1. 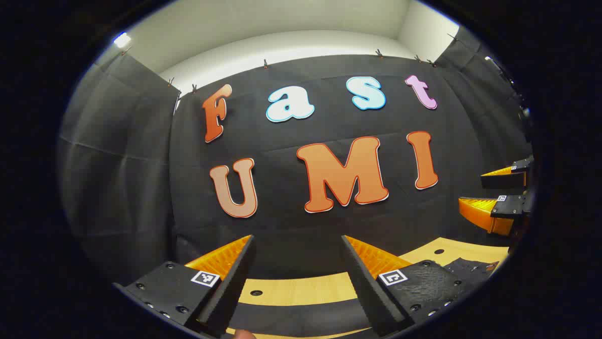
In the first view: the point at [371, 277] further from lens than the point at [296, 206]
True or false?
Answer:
false
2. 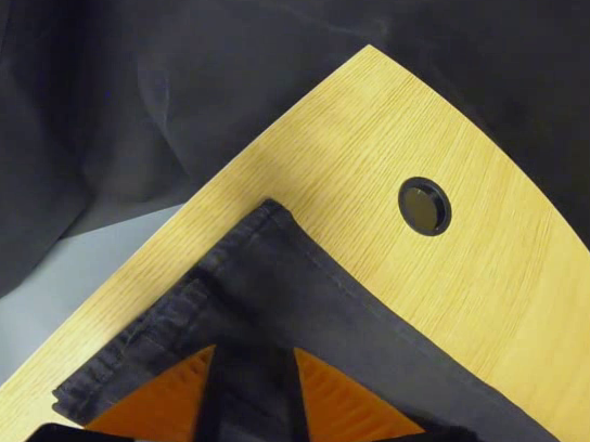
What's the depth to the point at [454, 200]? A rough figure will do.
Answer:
13 inches
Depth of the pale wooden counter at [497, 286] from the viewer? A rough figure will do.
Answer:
12 inches
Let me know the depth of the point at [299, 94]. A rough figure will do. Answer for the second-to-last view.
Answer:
25 inches
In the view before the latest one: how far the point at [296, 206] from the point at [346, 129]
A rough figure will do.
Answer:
15 inches
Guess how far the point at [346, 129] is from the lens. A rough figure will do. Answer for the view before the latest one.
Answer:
23 inches
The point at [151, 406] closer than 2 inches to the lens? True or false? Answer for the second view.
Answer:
false
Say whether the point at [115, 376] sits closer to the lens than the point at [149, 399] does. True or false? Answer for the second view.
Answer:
false
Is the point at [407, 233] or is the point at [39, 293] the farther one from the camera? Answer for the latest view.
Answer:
the point at [39, 293]
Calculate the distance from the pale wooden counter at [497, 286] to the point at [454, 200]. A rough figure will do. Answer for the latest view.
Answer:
4 inches
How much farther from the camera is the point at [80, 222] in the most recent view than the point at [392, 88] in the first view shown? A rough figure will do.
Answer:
7 inches
